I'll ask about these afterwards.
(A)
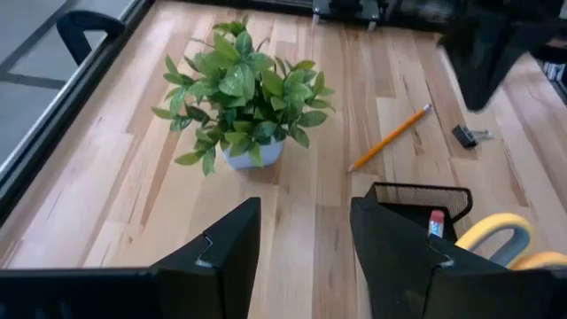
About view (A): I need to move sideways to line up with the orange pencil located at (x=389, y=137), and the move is 13.0 cm to the right.
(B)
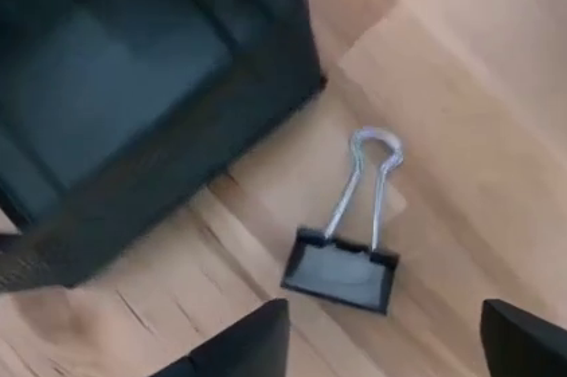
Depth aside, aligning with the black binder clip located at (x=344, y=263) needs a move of 1.2 cm to the left and 0.0 cm up.
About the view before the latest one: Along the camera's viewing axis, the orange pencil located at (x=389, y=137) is 39.1 cm out.
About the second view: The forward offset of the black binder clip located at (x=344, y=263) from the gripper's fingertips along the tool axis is 3.2 cm.
